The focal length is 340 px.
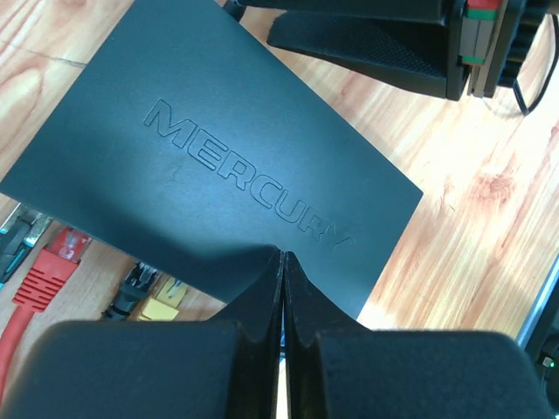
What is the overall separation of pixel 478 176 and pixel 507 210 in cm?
4.6

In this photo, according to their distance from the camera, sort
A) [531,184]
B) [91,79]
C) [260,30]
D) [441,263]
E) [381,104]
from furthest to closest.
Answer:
[531,184] > [441,263] > [381,104] > [260,30] > [91,79]

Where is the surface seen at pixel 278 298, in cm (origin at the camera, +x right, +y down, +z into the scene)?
(-0.2, 2.4, 9.4)

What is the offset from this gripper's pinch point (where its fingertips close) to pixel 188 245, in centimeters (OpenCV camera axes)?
(-3.7, -0.7, -1.7)

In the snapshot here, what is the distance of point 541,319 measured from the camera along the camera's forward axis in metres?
0.294

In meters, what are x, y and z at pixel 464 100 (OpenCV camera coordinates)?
(0.121, -0.075, 0.229)

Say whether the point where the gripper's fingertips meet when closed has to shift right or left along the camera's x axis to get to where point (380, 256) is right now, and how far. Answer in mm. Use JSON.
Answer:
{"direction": "right", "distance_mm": 49}

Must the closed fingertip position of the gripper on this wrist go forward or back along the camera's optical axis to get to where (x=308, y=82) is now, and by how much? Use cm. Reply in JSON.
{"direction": "forward", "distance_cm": 2.8}

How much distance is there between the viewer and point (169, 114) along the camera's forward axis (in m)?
0.125

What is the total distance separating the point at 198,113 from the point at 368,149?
81 mm

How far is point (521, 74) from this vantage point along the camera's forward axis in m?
0.253

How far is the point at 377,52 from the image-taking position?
0.133 meters

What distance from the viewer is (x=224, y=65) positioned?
0.132 meters

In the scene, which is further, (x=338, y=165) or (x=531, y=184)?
(x=531, y=184)

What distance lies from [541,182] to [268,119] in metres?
0.260

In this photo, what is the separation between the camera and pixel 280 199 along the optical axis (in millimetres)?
147

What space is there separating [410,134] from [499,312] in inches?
6.73

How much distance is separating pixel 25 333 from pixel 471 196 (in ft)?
0.876

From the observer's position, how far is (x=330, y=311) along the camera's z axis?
0.083 meters

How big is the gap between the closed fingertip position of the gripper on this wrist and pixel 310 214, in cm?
2.4

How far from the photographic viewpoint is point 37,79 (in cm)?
12.8

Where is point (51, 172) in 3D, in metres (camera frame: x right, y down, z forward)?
(-0.076, -0.013, 0.110)

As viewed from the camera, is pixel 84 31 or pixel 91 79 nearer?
pixel 91 79

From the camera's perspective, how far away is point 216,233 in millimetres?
137

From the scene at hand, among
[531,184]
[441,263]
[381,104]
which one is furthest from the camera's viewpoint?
[531,184]

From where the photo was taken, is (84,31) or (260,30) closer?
(84,31)
